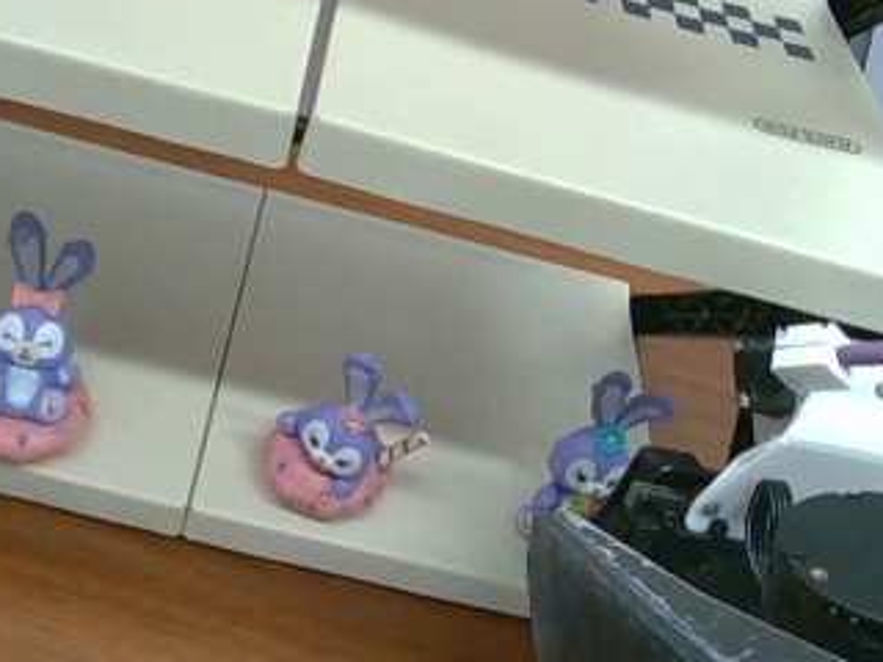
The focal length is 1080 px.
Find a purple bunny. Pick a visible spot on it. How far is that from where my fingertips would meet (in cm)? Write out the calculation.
Where the fingertips would meet: at (234, 539), depth: about 14.8 cm
Purple bunny: at (28, 379), depth: about 46.1 cm
Ahead = object depth - fingertip depth = 46.1 - 14.8 = 31.3 cm
Right of the fingertips: about -10.5 cm
Down from the fingertips: about -1.7 cm
Straight-line distance = sqrt(ahead^2 + right^2 + down^2) = sqrt(31.3^2 + (-10.5)^2 + (-1.7)^2) = 33.1 cm
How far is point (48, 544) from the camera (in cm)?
47.4
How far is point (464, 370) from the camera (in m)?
0.574
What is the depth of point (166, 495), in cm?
47.4
